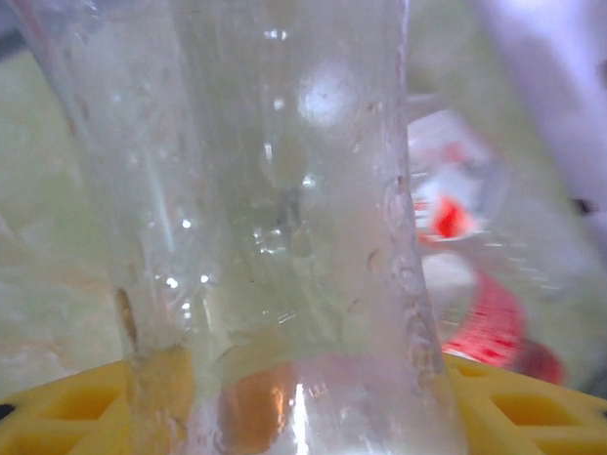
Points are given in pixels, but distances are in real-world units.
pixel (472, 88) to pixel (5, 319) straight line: 0.344 meters
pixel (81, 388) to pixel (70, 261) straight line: 0.120 meters
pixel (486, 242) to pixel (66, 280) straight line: 0.291 meters
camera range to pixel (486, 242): 0.312 meters
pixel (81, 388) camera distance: 0.071 meters
